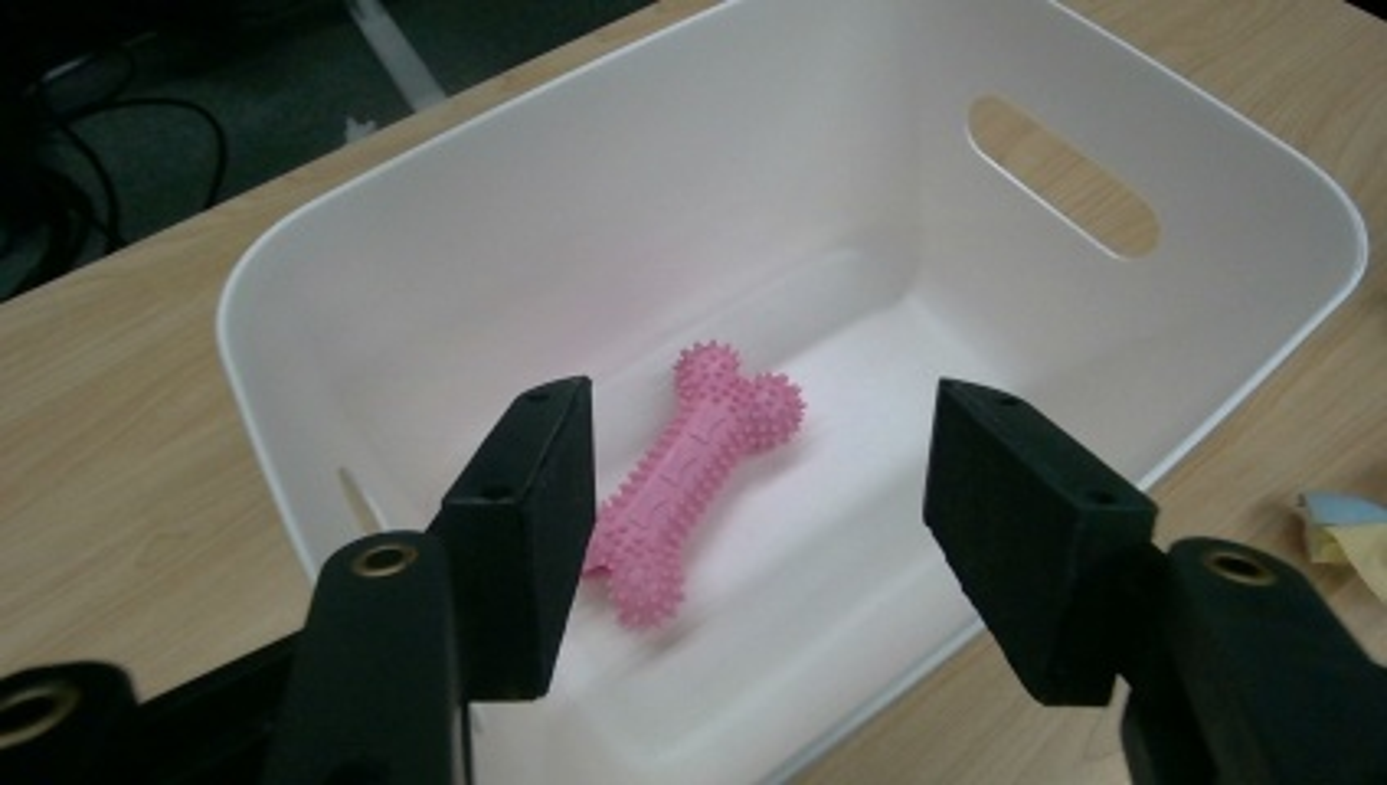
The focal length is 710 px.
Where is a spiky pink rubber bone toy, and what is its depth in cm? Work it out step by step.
Location: (695, 479)
Edge pixels: (619, 619), (750, 373)
Size in the image = √((750 − 619)² + (619 − 373)²) = 279 px
True size ≈ 10.8 cm
Depth = focal length × true size ÷ size in the image = 710 × 10.8 ÷ 279 = 27.5 cm
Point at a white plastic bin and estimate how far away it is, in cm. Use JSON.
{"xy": [1244, 210], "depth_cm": 20.3}
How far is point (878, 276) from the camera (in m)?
0.343
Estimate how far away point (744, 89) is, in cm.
25.9
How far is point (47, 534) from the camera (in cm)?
30.2
